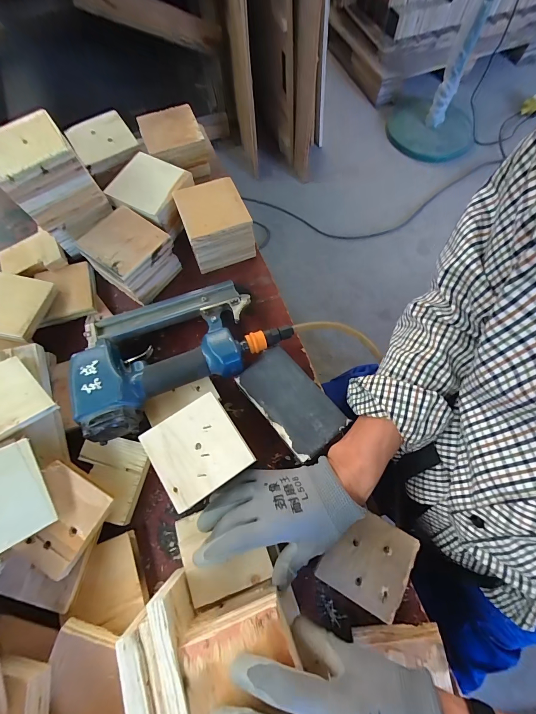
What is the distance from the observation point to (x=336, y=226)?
5.307ft

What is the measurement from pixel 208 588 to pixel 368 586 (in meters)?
0.17

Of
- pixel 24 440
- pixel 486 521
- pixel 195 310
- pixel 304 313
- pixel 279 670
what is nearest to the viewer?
pixel 279 670

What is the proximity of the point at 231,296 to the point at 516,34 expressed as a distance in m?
2.26

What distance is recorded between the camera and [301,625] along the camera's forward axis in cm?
30.9

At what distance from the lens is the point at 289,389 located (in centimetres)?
38.9

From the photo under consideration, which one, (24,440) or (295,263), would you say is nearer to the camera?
(24,440)

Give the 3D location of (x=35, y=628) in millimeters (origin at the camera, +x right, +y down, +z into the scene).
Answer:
(-249, 290, 331)

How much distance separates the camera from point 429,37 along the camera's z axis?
1.55 meters

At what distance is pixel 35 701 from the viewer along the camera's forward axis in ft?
0.92

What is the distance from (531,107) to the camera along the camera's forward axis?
5.030 ft

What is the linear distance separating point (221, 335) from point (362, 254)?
106.4cm

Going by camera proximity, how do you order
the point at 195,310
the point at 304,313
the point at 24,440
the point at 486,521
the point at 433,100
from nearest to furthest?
the point at 486,521 → the point at 24,440 → the point at 195,310 → the point at 304,313 → the point at 433,100

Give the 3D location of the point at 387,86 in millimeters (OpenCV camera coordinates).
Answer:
(602, -1360, 1555)

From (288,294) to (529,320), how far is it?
3.499 ft

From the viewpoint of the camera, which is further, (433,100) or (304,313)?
(433,100)

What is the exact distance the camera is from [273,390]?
389 millimetres

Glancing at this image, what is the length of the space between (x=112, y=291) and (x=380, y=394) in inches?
15.98

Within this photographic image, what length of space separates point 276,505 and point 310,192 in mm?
1481

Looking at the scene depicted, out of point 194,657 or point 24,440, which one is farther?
point 24,440

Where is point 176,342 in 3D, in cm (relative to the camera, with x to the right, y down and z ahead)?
(-13.2, -2.2, 44.9)

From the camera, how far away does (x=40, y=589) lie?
32.1cm

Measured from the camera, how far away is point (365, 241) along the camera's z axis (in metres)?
1.28
